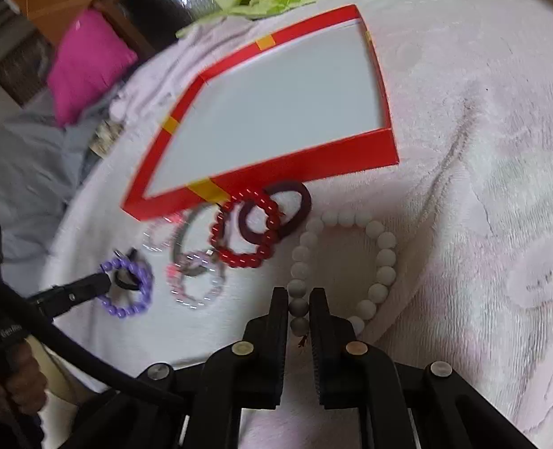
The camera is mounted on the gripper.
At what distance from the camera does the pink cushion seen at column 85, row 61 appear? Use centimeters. 62.1 cm, roughly.
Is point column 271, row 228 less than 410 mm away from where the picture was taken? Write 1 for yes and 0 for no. 1
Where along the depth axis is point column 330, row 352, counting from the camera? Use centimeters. About 7.3 cm.
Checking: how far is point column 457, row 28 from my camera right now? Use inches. Looks like 7.6 in.
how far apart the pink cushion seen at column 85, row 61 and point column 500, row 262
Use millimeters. Just about 1066 mm.
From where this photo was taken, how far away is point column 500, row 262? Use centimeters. 9.7 cm.
